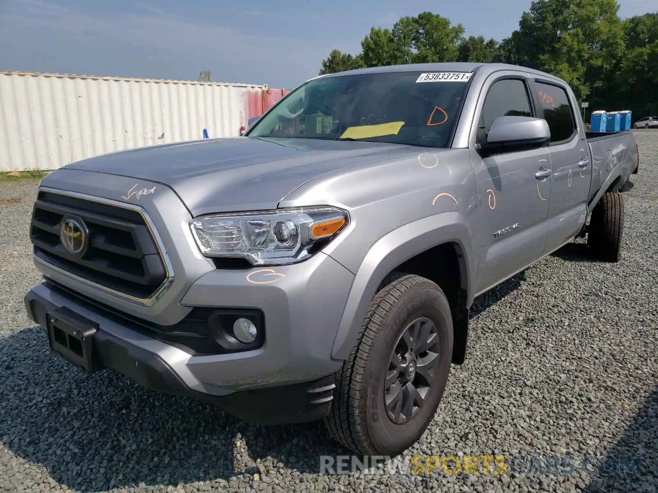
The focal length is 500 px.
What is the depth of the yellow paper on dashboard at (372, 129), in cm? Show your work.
Edges: (342, 134), (400, 127)
Actual span ≈ 35.2 cm
Span in pixels = √((400 − 342)² + (134 − 127)²) = 58 px
Distance = focal length × actual span / span in pixels = 500 × 35.2 / 58 = 303.4 cm
